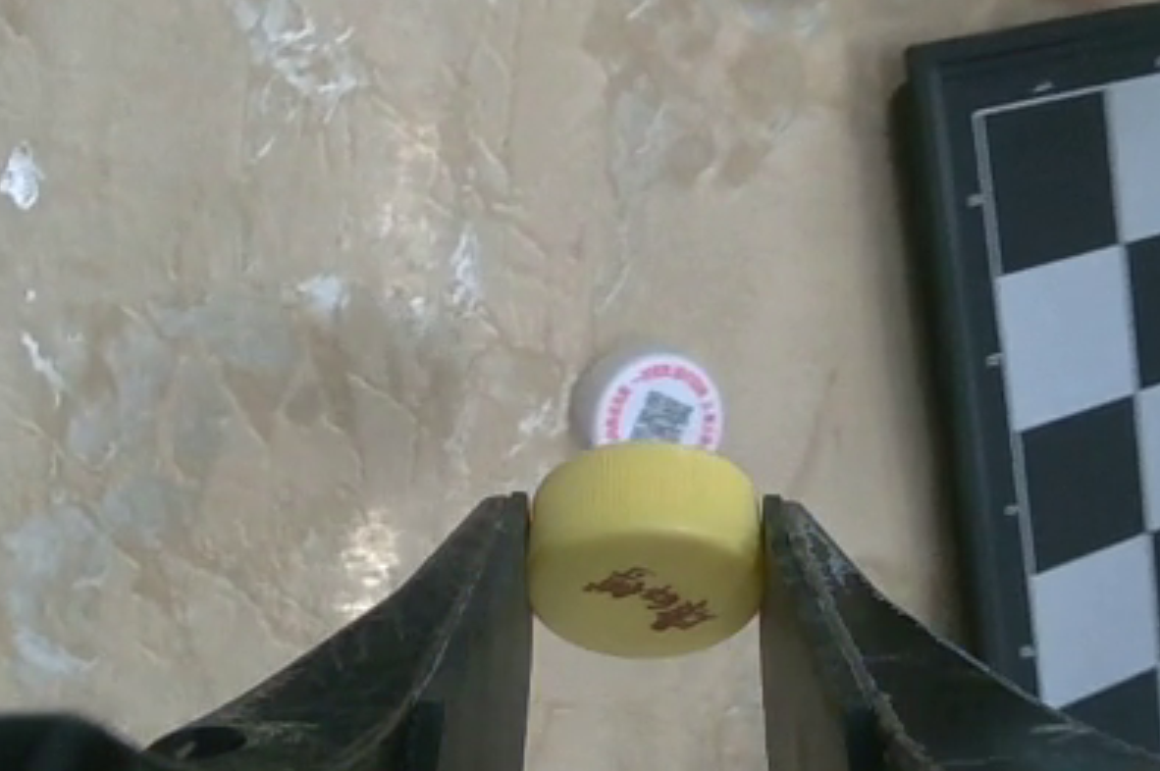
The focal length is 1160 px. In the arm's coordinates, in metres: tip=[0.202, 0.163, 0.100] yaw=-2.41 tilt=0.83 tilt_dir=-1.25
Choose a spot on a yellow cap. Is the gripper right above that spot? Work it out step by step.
Yellow cap: at (643, 563)
Where the gripper would land: (648, 524)
Offset right in the picture ≈ -0.007 m
Offset up in the picture ≈ 0.000 m
Picture right, in the arm's axes = (cos(yaw), sin(yaw)) = (cos(-2.41), sin(-2.41)) = (-0.744, -0.668)
Picture up, in the arm's axes = (-sin(yaw), cos(yaw)) = (0.668, -0.744)
Move = offset right × picture right + offset up × picture up = -0.007 × (-0.744, -0.668) + 0.000 × (0.668, -0.744) = (0.005, 0.005) m
New position = tip + move = (0.202, 0.163) + (0.005, 0.005) = (0.207, 0.168) m
Length of the move = √(0.005² + 0.005²) = 0.007 m
Lined up (within 0.02 m)? 0.007 < 0.02, so yes
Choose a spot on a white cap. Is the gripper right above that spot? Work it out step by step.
White cap: at (652, 395)
Where the gripper would land: (648, 524)
Offset right in the picture ≈ 0.035 m
Offset up in the picture ≈ 0.005 m
Picture right, in the arm's axes = (cos(yaw), sin(yaw)) = (cos(-2.41), sin(-2.41)) = (-0.744, -0.668)
Picture up, in the arm's axes = (-sin(yaw), cos(yaw)) = (0.668, -0.744)
Move = offset right × picture right + offset up × picture up = 0.035 × (-0.744, -0.668) + 0.005 × (0.668, -0.744) = (-0.023, -0.027) m
New position = tip + move = (0.202, 0.163) + (-0.023, -0.027) = (0.179, 0.136) m
Length of the move = √((-0.023)² + (-0.027)²) = 0.035 m
Lined up (within 0.02 m)? 0.035 ≥ 0.02, so no
